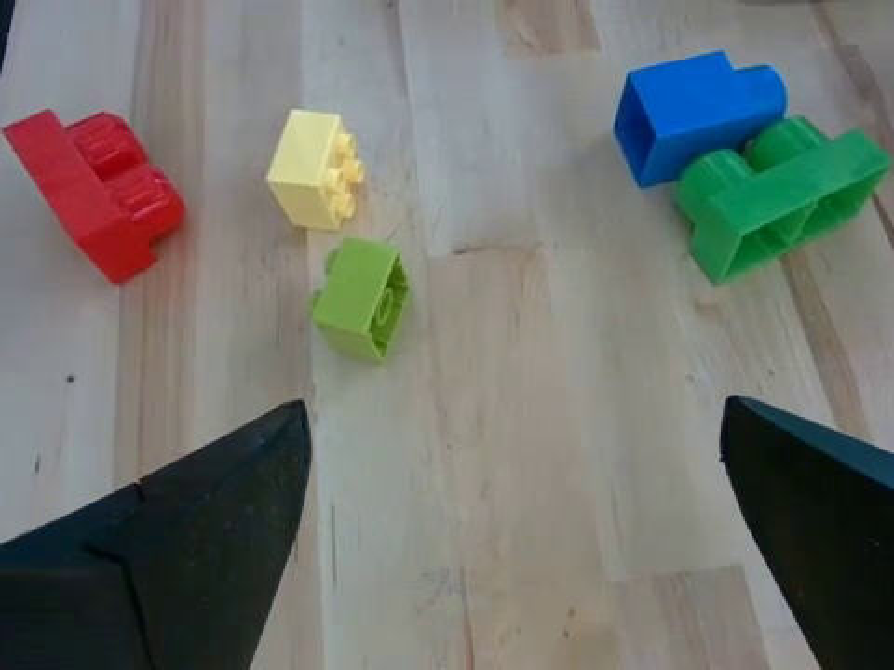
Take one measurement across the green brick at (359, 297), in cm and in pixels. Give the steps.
Real size ≈ 3.8 cm
Endpoints: (342, 351), (378, 243)
Apparent size = sqrt((378 - 342)^2 + (351 - 243)^2) = 114 px
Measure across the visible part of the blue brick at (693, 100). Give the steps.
Real size ≈ 3.5 cm
Endpoints: (676, 63), (716, 147)
Apparent size = sqrt((716 - 676)^2 + (147 - 63)^2) = 93 px
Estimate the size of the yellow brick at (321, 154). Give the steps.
Real size ≈ 4.4 cm
Endpoints: (300, 226), (334, 113)
Apparent size = sqrt((334 - 300)^2 + (226 - 113)^2) = 118 px
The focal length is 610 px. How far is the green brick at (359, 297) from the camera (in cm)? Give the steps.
Depth = focal length * real size / apparent size = 610 * 3.8 / 114 = 20.3 cm
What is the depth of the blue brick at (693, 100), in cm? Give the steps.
Depth = focal length * real size / apparent size = 610 * 3.5 / 93 = 23.0 cm
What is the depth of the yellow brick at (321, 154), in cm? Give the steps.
Depth = focal length * real size / apparent size = 610 * 4.4 / 118 = 22.7 cm
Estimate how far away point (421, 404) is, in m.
0.214
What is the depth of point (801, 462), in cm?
8.5
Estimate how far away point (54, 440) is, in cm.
21.4
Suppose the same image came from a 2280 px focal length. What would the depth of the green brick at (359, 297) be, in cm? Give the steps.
Depth = focal length * real size / apparent size = 2280 * 3.8 / 114 = 76.0 cm
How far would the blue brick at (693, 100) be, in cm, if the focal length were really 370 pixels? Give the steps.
Depth = focal length * real size / apparent size = 370 * 3.5 / 93 = 13.9 cm
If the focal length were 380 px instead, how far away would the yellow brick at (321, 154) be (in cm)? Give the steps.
Depth = focal length * real size / apparent size = 380 * 4.4 / 118 = 14.2 cm
